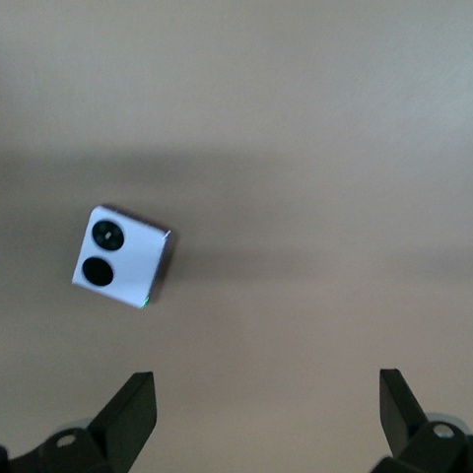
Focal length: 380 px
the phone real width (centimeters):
8
